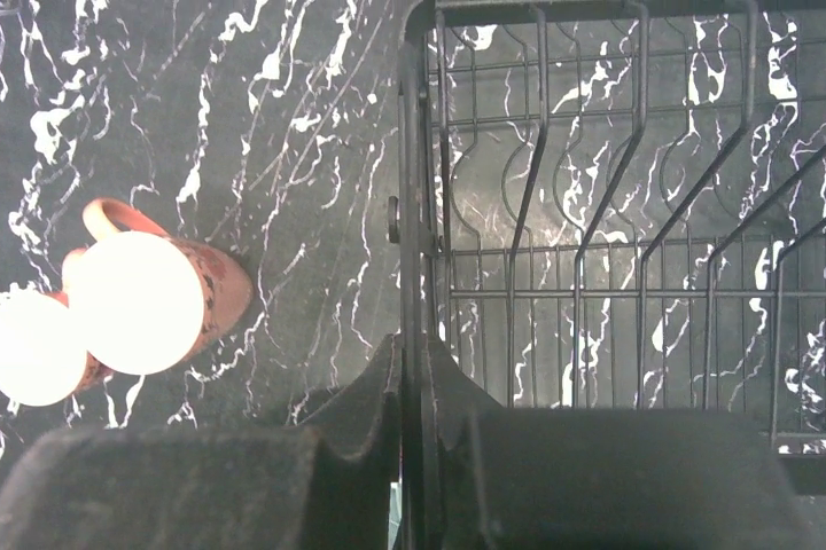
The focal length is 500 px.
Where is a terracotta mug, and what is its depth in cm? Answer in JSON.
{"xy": [160, 291], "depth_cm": 28.4}
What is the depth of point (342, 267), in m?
0.377
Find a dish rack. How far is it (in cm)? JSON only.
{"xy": [623, 211], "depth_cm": 35.9}
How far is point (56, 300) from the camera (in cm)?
30.5
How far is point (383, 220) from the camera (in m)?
0.374
